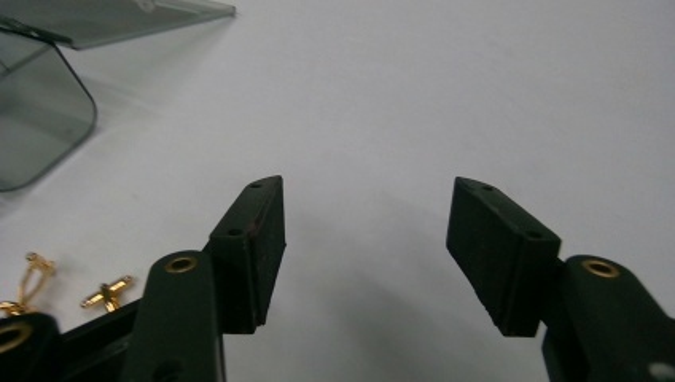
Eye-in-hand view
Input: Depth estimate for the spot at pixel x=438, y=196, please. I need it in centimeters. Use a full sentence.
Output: Along the camera's viewing axis, the spot at pixel x=438, y=196 is 15.2 centimeters out.
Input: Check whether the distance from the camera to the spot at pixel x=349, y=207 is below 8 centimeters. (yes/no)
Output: no
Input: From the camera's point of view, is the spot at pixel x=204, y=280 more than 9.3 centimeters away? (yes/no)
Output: no
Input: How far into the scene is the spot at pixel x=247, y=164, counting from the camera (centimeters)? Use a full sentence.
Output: The spot at pixel x=247, y=164 lies at roughly 16.5 centimeters from the camera.
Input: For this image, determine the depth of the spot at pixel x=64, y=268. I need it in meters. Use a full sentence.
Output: Relative to the camera, the spot at pixel x=64, y=268 sits at a depth of 0.135 meters.
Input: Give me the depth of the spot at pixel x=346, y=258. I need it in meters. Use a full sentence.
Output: The spot at pixel x=346, y=258 appears at a camera distance of 0.135 meters.
